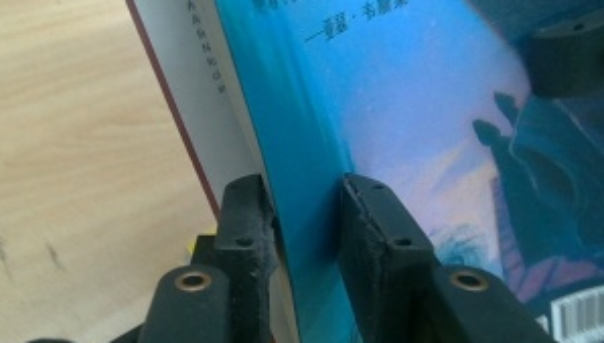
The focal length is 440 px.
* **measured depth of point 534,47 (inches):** 6.0
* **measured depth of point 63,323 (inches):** 7.5
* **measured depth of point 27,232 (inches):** 8.2
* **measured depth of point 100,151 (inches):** 9.7
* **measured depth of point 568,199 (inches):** 6.8
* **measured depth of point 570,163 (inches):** 6.6
